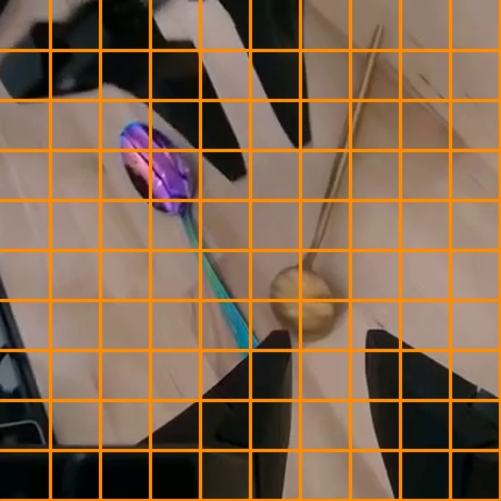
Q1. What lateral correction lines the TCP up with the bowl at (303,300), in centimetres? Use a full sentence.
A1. Seen from the wrist camera, the bowl at (303,300) is offset from the fingertips by 0.4 cm left.

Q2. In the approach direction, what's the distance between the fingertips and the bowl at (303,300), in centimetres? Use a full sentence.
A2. For the fingertips to be even with the bowl at (303,300), the arm must advance 13.2 cm.

